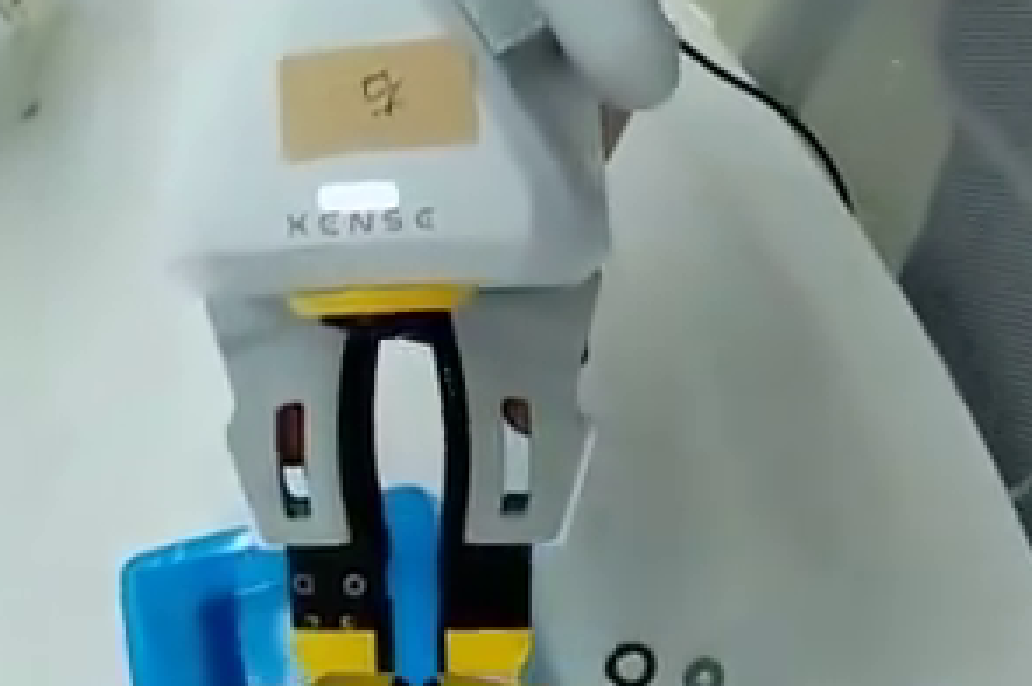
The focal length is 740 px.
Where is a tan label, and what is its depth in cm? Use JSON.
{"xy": [369, 96], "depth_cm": 9.2}
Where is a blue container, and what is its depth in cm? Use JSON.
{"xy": [204, 600], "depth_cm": 28.5}
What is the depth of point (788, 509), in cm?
26.7
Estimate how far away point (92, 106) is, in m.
0.497
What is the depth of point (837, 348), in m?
0.297
